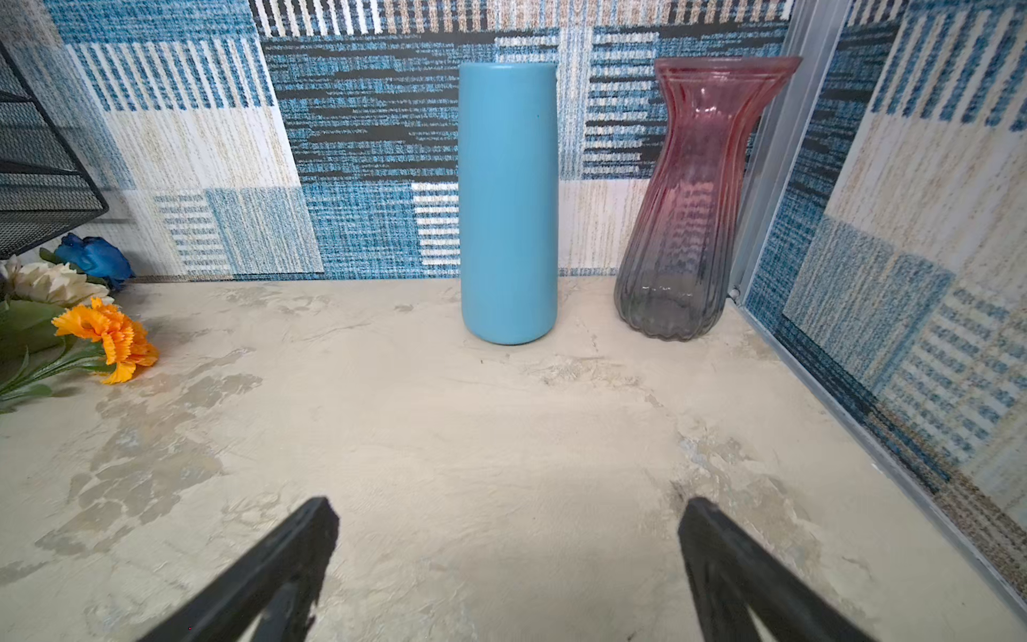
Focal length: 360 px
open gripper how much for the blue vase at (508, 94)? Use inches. 3.2 inches.
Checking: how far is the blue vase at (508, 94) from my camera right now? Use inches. 9.8 inches.
